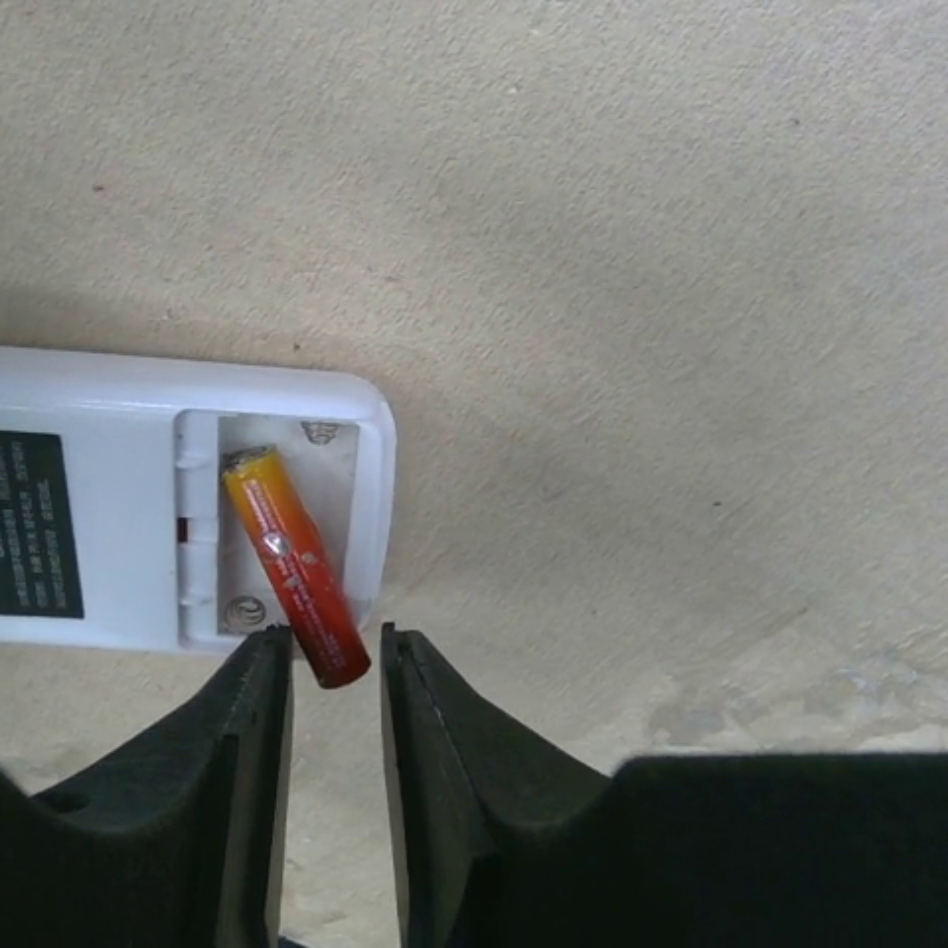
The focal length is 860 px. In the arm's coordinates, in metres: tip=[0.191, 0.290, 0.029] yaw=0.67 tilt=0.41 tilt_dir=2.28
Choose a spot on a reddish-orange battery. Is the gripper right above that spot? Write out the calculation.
Reddish-orange battery: at (283, 532)
Going straight down, the gripper lands at: (338, 637)
Error right in the image ≈ -0.009 m
Error up in the image ≈ 0.022 m
Image right, in the arm's axes = (cos(yaw), sin(yaw)) = (cos(0.67), sin(0.67)) = (0.784, 0.621)
Image up, in the arm's axes = (-sin(yaw), cos(yaw)) = (-0.621, 0.784)
Move = error right · image right + error up · image up = -0.009 · (0.784, 0.621) + 0.022 · (-0.621, 0.784) = (-0.021, 0.012) m
Target = tip + move = (0.191, 0.290) + (-0.021, 0.012) = (0.170, 0.302) m
Length of the move = √((-0.021)² + 0.012²) = 0.024 m
Lined up (within 0.02 m)? 0.024 ≥ 0.02, so no
